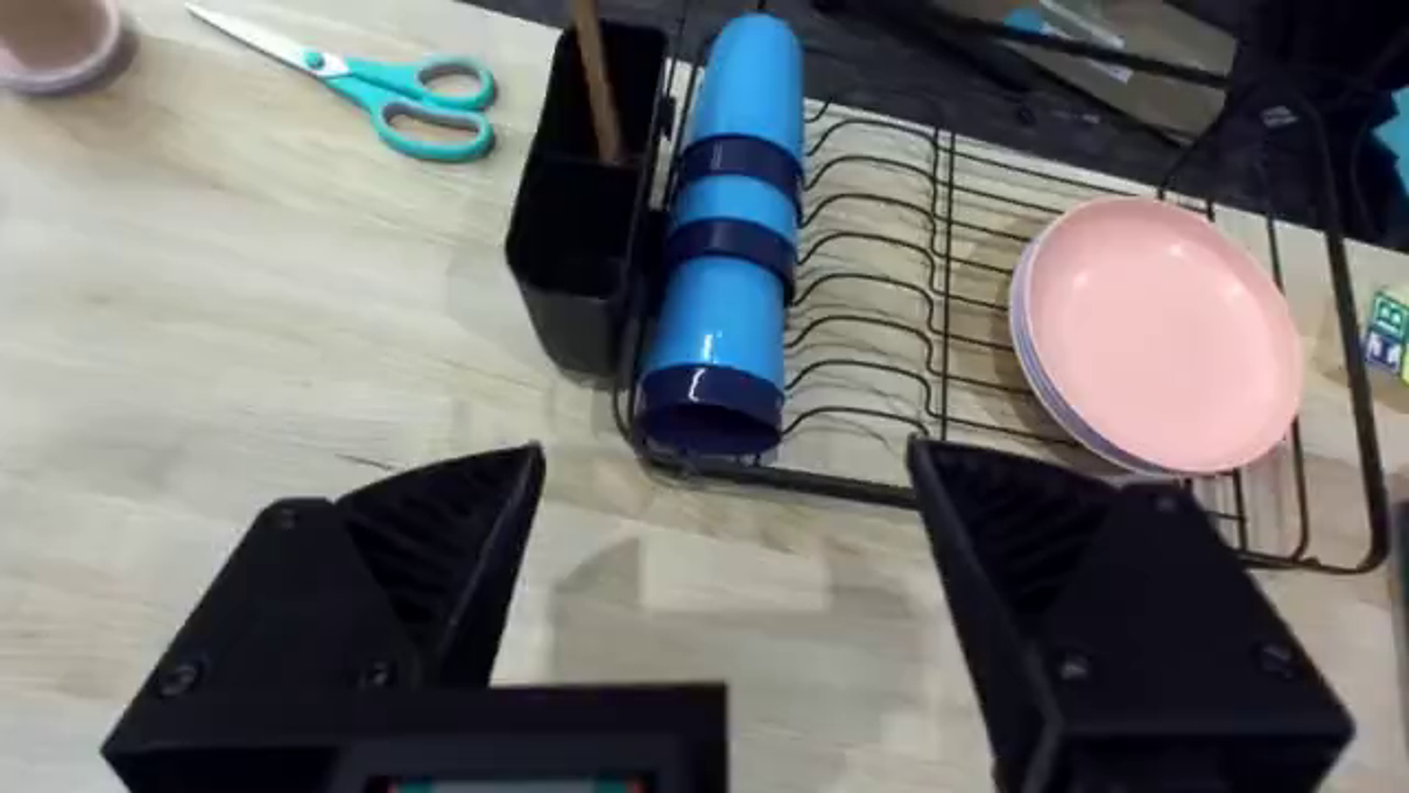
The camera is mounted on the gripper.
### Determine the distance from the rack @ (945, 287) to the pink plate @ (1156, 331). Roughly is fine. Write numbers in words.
thirteen centimetres

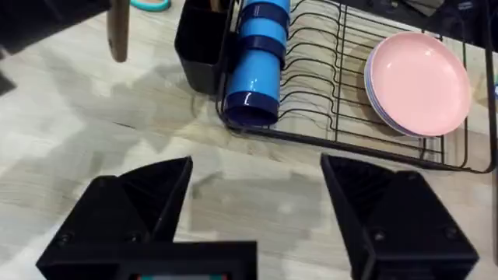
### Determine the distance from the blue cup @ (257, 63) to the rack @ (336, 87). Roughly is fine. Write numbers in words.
eighteen centimetres

